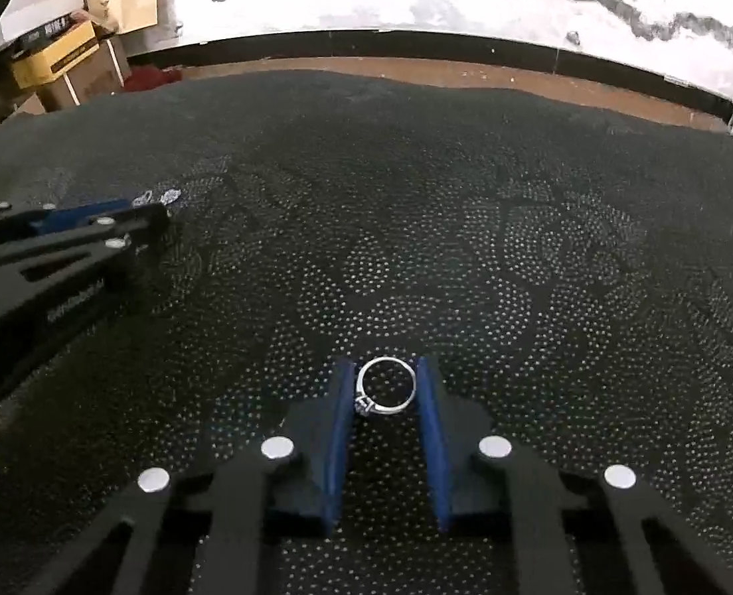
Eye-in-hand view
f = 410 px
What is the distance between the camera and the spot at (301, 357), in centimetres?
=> It's roughly 14 centimetres from the lens.
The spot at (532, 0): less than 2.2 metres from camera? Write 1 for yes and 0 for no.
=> 1
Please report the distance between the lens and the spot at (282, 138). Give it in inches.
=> 8 inches from the camera.
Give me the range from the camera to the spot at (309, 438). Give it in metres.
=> Roughly 0.09 metres from the viewpoint.
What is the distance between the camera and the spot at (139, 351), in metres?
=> 0.14 metres.
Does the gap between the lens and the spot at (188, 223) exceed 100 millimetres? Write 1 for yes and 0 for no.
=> 1
